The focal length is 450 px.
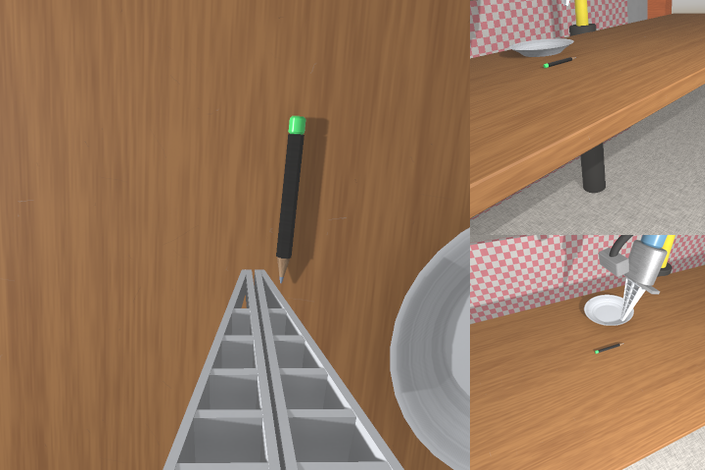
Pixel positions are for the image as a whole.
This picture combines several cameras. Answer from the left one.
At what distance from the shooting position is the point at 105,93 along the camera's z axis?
0.233 metres

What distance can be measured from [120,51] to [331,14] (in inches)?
4.17

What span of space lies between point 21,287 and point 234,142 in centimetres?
14.5

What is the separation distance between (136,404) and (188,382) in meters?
0.034

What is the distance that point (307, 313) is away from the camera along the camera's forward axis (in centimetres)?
24.9

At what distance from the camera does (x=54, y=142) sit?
0.239 m

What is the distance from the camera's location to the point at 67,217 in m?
0.246

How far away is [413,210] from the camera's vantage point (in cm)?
23.6

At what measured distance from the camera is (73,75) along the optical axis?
232 mm

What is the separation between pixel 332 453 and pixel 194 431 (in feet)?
0.087

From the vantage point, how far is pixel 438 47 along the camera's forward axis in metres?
0.222

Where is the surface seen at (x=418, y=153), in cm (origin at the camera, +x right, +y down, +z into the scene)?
(9.3, -4.1, 23.1)

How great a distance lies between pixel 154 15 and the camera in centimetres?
22.5

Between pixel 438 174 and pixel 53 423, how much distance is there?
0.849 ft

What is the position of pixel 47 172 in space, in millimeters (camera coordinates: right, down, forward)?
(-101, -34, 242)

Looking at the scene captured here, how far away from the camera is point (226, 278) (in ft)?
0.813

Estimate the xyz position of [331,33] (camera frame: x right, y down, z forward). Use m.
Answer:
(0.047, -0.099, 0.223)

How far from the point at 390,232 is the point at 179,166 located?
0.116 metres
